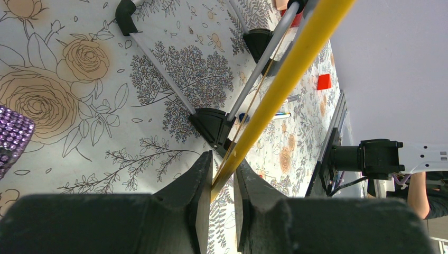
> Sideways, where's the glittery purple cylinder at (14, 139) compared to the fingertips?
left 8.3 centimeters
